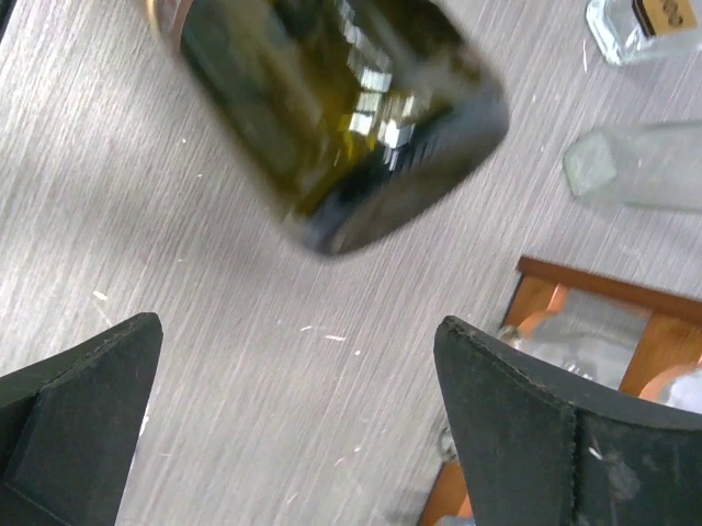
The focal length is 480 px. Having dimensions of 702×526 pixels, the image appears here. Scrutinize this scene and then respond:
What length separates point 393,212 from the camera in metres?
0.13

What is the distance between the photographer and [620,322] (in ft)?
1.25

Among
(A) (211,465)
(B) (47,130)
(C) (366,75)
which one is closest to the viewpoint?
(C) (366,75)

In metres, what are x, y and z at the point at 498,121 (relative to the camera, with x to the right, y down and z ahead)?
(0.039, -0.038, 0.132)

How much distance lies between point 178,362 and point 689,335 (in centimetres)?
32.6

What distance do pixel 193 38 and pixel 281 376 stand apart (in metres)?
0.27

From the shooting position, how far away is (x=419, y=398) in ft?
1.36

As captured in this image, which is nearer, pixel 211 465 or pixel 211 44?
pixel 211 44

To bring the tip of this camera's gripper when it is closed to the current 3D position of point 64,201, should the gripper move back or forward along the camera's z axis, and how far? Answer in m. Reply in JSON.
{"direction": "forward", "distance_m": 0.117}

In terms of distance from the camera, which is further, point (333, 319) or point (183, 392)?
point (333, 319)

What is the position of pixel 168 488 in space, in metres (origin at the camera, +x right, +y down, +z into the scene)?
(-0.134, 0.165, 0.332)

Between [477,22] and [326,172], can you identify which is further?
[477,22]

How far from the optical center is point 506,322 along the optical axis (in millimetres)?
428

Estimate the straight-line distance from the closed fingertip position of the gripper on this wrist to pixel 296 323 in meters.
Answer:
0.20

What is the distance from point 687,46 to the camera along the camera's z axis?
0.38 metres

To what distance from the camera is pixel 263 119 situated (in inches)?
4.71

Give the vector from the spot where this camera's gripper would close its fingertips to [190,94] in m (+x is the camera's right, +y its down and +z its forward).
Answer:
(-0.081, -0.124, 0.136)

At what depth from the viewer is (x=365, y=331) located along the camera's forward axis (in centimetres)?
37.7

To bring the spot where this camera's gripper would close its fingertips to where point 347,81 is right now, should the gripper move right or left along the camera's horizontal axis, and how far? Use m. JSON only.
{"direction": "right", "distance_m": 0.017}

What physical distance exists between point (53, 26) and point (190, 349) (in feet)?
0.69

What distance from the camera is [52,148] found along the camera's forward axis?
0.843 ft

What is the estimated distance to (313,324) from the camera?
1.168 feet

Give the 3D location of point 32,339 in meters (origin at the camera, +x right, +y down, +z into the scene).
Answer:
(-0.196, 0.047, 0.272)

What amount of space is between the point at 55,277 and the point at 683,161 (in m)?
0.42

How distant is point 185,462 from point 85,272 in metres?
0.16

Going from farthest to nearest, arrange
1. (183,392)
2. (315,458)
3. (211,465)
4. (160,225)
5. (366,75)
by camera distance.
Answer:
(315,458) > (211,465) > (183,392) > (160,225) > (366,75)
